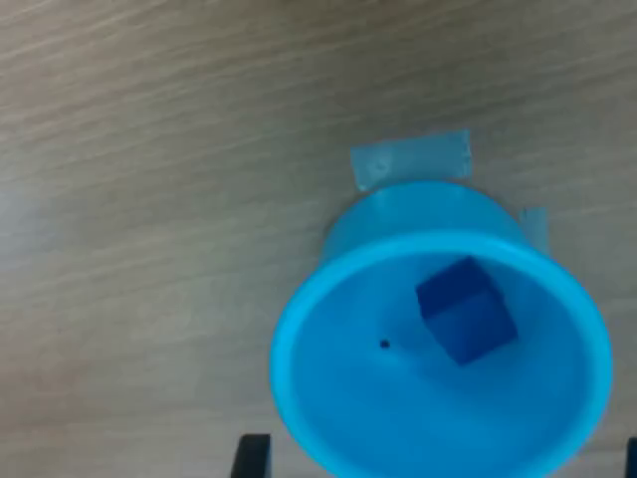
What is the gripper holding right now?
The gripper doesn't appear to be holding anything.
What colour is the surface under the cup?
Greyish brown
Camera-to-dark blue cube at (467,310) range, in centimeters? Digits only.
21.6
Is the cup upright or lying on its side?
Upright
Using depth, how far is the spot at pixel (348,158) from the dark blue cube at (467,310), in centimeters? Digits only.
7.1
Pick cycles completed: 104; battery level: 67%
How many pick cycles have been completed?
104 pick cycles have been completed.
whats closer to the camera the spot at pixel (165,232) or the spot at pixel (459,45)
spot at pixel (459,45)
